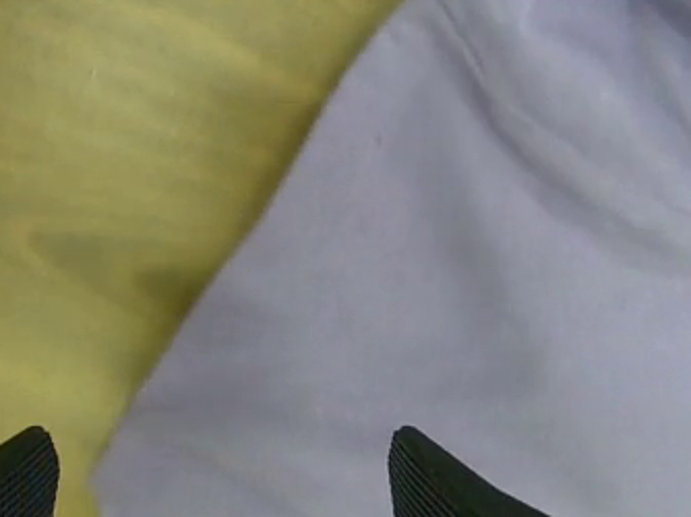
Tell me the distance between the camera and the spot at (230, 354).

Close to 8.0 inches.

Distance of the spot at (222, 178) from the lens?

About 7.7 inches.

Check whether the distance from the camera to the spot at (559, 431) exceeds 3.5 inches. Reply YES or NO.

YES

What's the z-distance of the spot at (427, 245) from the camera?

That's 8.0 inches.

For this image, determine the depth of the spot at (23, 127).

The depth is 7.5 inches.

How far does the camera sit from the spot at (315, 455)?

Around 8.2 inches.

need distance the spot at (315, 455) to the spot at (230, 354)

Straight line: 1.4 inches.

